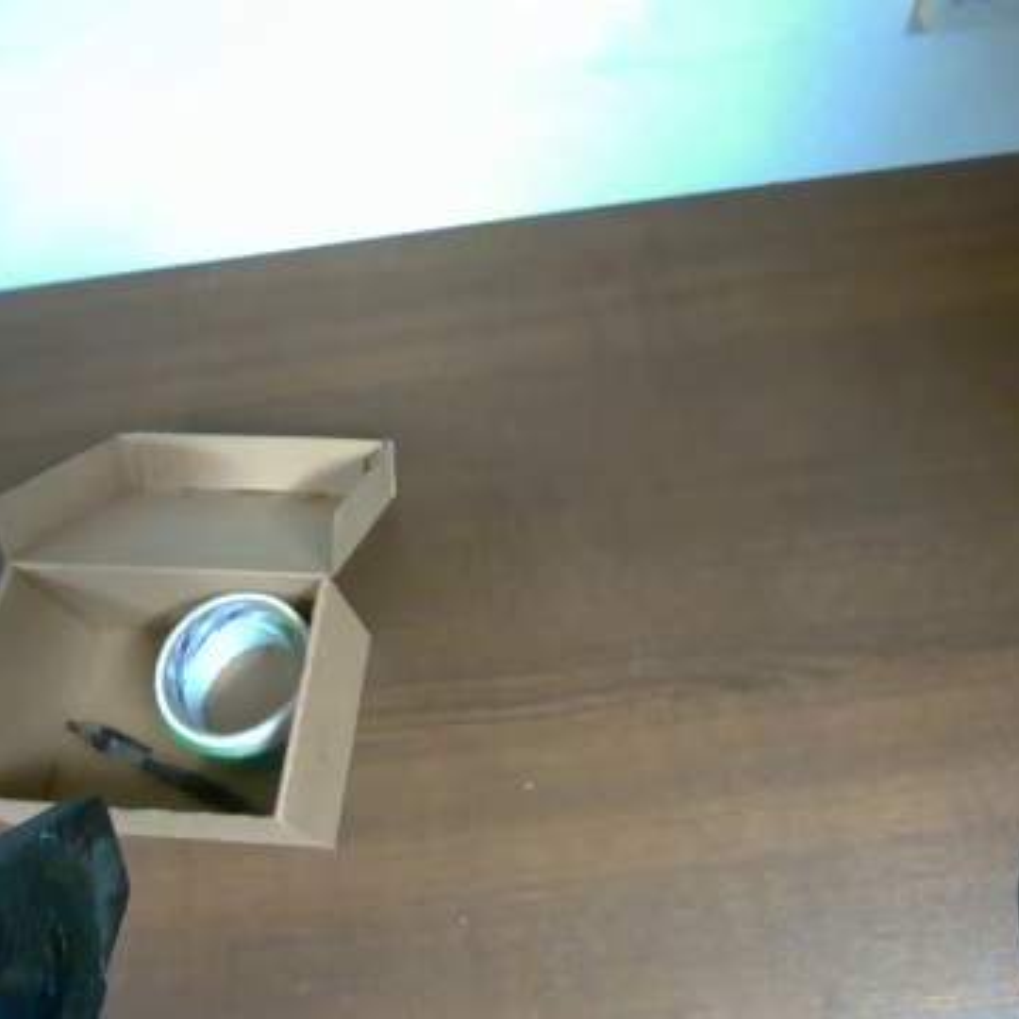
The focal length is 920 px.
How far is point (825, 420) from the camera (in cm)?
66.5
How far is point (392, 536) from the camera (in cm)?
63.6
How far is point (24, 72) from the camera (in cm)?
59.6
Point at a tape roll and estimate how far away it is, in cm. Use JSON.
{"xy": [227, 683], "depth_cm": 58.4}
